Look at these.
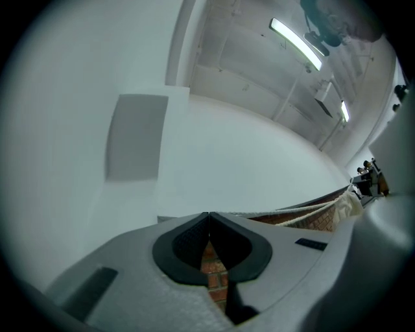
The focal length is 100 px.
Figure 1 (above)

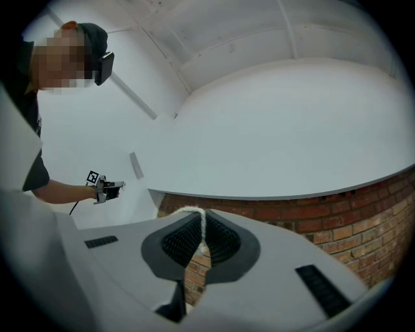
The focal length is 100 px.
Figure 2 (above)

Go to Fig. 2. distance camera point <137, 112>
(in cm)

The z-distance from the camera to point <137, 112> is 81.7 centimetres.

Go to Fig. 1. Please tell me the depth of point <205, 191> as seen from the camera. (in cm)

Point <205, 191> sits 30.6 centimetres from the camera.

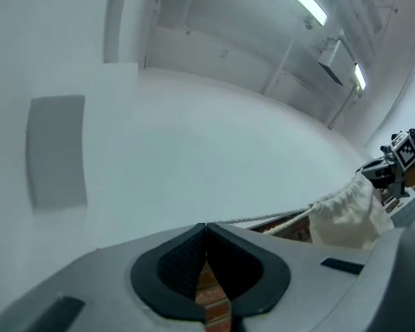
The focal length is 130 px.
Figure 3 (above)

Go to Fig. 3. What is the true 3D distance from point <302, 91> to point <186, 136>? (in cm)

The Euclidean distance from point <302, 91> to point <186, 136> measures 277.7 centimetres.

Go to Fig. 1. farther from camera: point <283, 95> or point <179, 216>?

Of the pair point <283, 95> and point <179, 216>, the one farther out is point <283, 95>.

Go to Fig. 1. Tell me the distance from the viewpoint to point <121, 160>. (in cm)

In camera coordinates, point <121, 160> has a depth of 20.5 centimetres.

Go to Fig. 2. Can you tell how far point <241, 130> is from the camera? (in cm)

The estimated depth of point <241, 130> from the camera is 49.7 centimetres.

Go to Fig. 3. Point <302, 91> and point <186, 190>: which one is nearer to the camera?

For point <302, 91> versus point <186, 190>, closer to the camera is point <186, 190>.

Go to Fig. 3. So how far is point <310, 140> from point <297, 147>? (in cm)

The direct distance between point <310, 140> and point <297, 147> works out to 45.2 centimetres.

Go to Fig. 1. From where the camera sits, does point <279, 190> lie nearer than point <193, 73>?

yes

